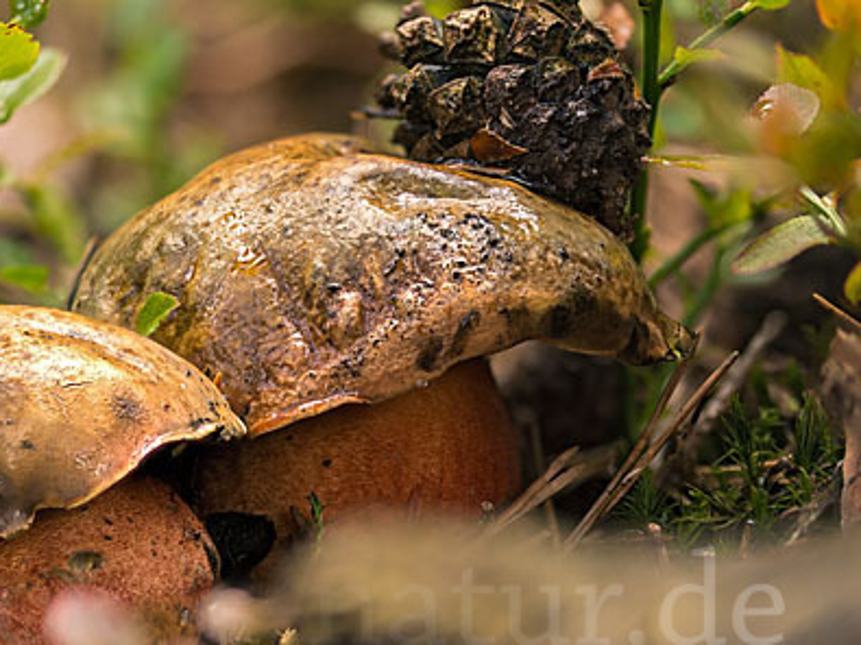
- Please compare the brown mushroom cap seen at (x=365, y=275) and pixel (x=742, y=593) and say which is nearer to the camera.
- pixel (x=742, y=593)
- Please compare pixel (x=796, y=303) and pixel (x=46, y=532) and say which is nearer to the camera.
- pixel (x=46, y=532)
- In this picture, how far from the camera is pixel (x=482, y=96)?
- ~0.266m
